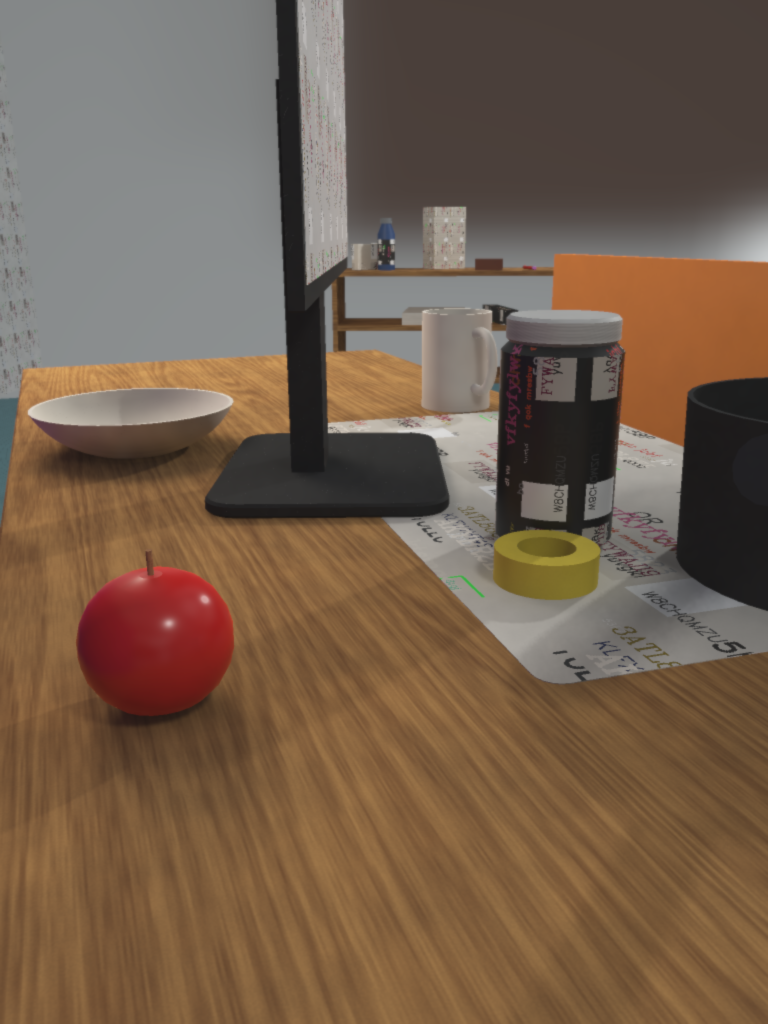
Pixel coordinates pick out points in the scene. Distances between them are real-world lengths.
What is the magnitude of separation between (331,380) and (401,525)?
59.4 centimetres

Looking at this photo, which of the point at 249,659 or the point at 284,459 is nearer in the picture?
the point at 249,659

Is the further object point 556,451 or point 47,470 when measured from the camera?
point 47,470

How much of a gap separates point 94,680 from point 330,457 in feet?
1.30

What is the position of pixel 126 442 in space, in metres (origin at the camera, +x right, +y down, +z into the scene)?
(-0.208, -0.056, 0.709)

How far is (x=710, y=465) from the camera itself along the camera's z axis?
45.5 centimetres

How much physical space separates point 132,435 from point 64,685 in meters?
0.36

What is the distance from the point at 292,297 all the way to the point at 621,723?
234mm

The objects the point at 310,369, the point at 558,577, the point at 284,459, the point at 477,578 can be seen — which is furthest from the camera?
the point at 284,459

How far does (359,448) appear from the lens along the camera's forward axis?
2.408 feet

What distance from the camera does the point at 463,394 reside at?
3.023ft

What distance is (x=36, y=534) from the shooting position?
562 millimetres

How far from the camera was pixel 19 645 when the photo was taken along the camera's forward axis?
0.41m

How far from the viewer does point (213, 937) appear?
0.24m

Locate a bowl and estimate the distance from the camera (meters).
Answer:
[132,412], 0.844 meters

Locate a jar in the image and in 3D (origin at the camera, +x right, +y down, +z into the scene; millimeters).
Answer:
[559, 422], at (97, -50, 486)

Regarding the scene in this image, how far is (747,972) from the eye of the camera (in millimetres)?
227

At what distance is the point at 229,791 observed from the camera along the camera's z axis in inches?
11.91

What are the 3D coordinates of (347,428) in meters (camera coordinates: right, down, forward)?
(-0.036, -0.082, 0.855)
